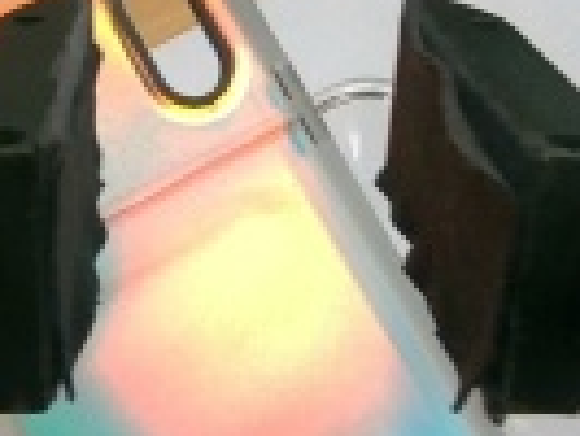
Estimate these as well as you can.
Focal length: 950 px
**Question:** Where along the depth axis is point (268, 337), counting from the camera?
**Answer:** ~16.5 centimeters

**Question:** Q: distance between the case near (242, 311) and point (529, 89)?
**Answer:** ~8.2 centimeters

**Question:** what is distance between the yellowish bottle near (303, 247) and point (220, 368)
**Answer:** Not in the image

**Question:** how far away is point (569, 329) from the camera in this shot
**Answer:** ~9.1 centimeters

